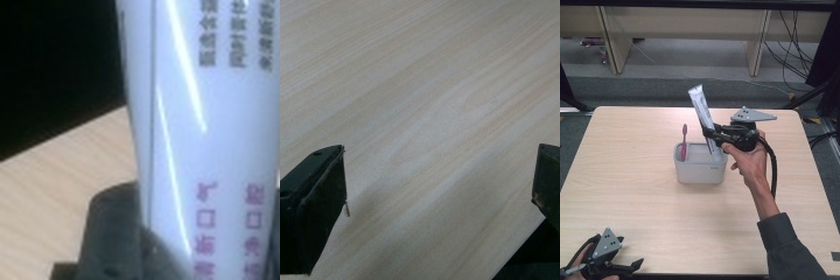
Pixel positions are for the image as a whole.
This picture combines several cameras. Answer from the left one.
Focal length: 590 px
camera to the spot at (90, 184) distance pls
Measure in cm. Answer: 52.3 centimeters from the camera.
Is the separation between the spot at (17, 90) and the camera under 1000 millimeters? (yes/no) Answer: yes
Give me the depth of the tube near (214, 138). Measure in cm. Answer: About 8.1 centimeters from the camera.
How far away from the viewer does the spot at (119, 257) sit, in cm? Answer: 7.7 centimeters or so.
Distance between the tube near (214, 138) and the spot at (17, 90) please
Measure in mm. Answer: Roughly 549 millimeters in a straight line.
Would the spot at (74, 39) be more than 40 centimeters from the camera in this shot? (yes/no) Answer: yes
